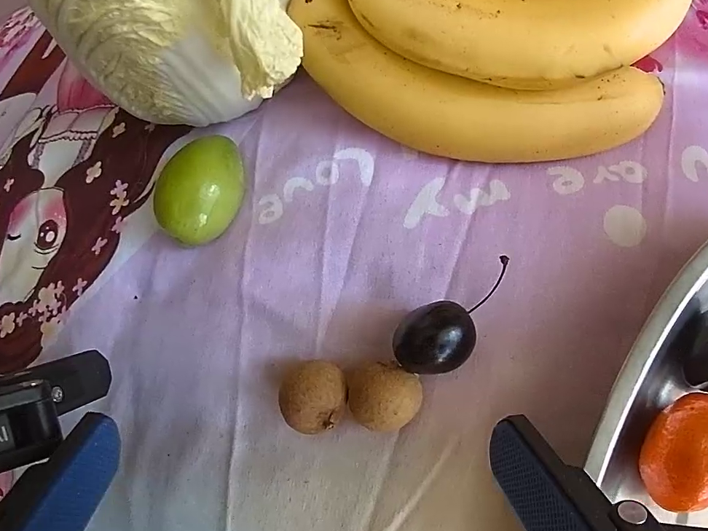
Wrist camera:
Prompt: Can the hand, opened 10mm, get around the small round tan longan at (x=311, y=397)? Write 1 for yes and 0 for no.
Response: 0

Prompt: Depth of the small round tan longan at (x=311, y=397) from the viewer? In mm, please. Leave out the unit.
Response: 148

